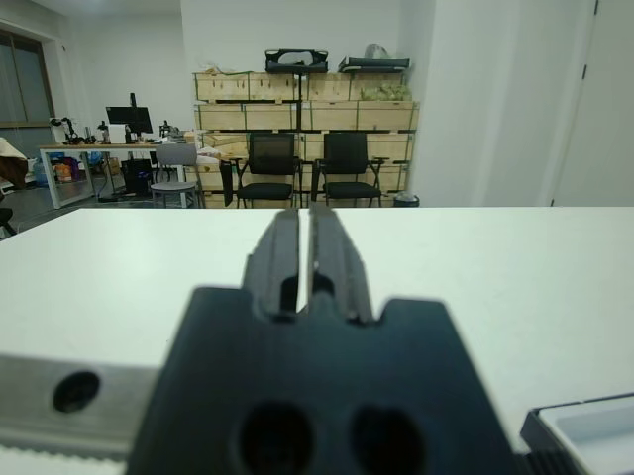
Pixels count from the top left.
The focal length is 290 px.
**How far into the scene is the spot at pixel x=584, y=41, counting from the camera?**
190.9 centimetres

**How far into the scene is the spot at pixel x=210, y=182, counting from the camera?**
292.7 centimetres

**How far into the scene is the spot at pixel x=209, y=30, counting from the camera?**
283.3 centimetres

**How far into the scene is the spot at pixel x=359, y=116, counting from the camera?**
268.3 centimetres

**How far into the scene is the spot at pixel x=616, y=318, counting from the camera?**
27.8 centimetres

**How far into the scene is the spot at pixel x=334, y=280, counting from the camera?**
7.7 centimetres

